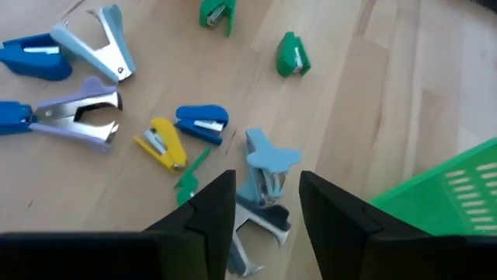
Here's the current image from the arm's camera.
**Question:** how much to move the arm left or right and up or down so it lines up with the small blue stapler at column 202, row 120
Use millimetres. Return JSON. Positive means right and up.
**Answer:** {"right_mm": -44, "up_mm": 3}

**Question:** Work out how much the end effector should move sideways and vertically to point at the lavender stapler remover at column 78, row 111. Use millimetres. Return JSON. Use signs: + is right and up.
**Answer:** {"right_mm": -127, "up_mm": 14}

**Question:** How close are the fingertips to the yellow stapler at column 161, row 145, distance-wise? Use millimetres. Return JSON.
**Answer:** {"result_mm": 97}

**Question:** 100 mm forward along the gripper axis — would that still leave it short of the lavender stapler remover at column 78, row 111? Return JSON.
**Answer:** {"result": false}

